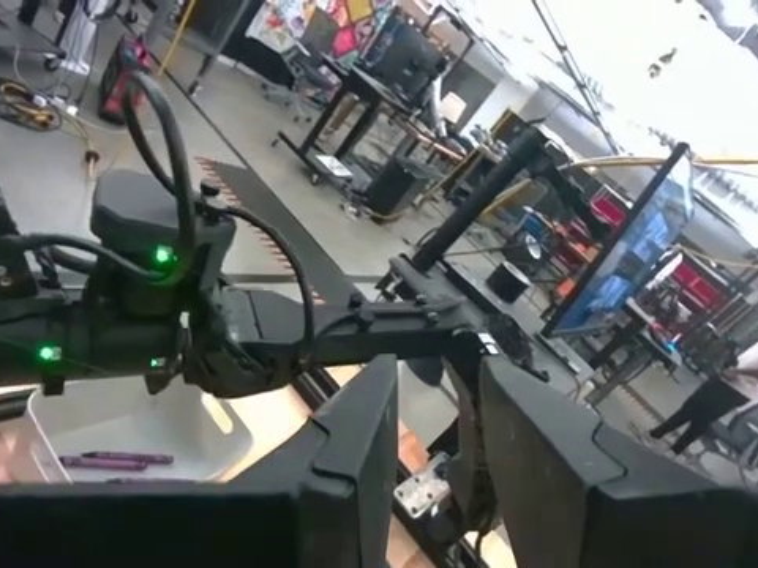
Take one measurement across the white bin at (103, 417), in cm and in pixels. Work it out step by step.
Physical span ≈ 21.2 cm
Opposite edges: (22, 431), (246, 427)
Span in the image = √((246 − 22)² + (431 − 427)²) = 224 px
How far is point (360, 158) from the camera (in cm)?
530.7
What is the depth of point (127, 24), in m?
3.89
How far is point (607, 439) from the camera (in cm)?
6.9
